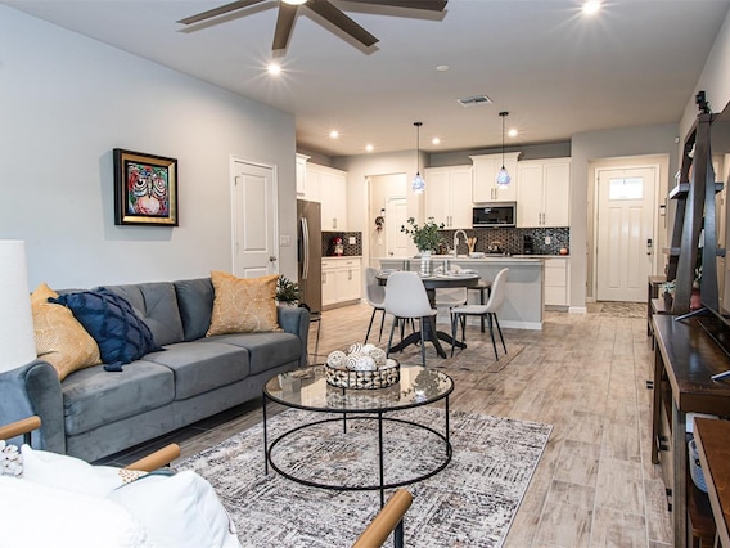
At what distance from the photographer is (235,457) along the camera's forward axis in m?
2.69

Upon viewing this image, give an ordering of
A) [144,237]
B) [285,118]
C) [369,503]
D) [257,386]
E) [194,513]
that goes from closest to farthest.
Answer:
[194,513] → [369,503] → [257,386] → [144,237] → [285,118]

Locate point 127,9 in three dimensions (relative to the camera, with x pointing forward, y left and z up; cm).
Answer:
(340, 160, 178)

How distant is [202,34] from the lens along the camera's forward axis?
12.4ft

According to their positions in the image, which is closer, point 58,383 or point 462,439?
point 58,383

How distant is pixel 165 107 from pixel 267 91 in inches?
45.7

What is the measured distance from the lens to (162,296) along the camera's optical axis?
3.67 metres

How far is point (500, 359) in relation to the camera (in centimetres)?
480

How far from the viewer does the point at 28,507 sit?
2.07ft

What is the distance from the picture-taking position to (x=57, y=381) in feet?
7.57

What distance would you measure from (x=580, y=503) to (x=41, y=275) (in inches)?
141

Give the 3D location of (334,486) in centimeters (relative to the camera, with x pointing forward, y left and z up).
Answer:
(231, 14, -97)

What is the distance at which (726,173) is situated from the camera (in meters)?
2.09

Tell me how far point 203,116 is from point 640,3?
372 cm

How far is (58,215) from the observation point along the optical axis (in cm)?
360

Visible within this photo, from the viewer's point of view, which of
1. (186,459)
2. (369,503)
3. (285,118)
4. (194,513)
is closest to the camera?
(194,513)

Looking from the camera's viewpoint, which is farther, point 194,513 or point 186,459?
point 186,459

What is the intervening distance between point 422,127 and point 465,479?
5519mm

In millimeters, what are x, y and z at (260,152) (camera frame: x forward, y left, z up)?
(5582, 1162, 1347)

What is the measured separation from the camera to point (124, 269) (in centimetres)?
409

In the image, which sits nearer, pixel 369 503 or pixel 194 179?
pixel 369 503

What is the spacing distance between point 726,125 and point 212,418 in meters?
3.22

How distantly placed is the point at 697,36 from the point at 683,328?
9.45ft
